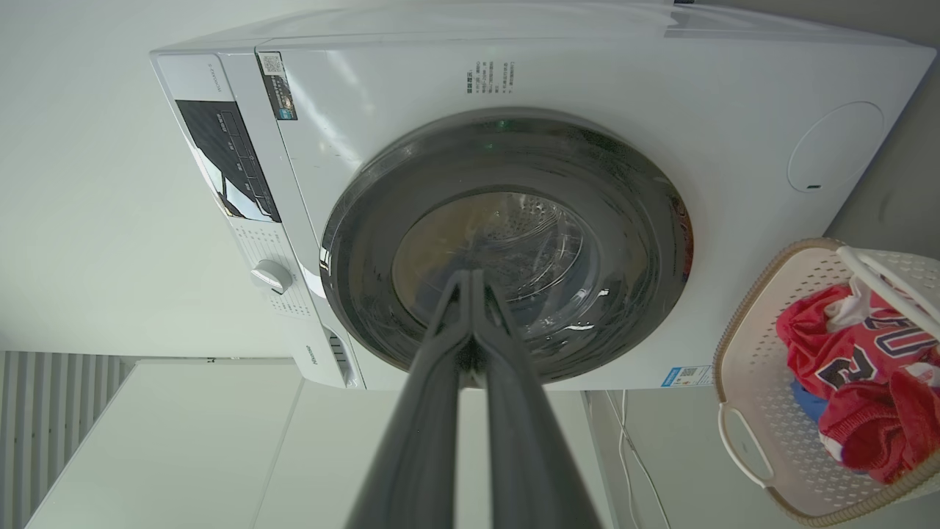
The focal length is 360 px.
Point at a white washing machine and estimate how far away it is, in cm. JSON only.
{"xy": [595, 149], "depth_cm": 36.2}
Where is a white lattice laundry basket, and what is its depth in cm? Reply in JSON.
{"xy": [827, 494], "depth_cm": 40.5}
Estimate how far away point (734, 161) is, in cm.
41.4
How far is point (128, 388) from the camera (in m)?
1.413
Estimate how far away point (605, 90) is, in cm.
36.5
